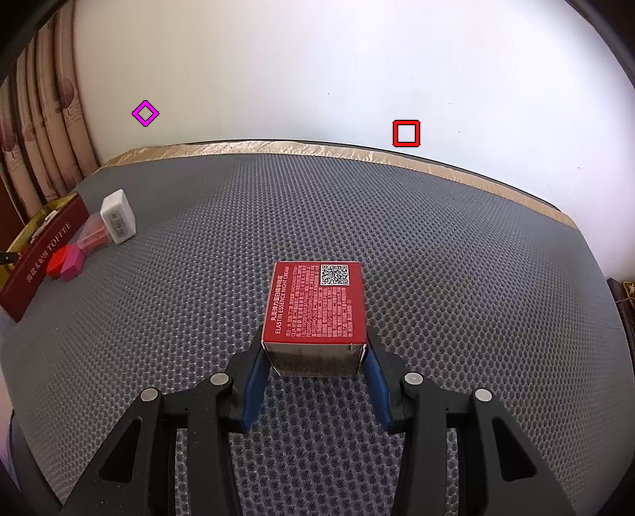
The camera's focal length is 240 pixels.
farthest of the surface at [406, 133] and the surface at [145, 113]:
the surface at [145, 113]
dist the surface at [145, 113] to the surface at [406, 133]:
0.659 m
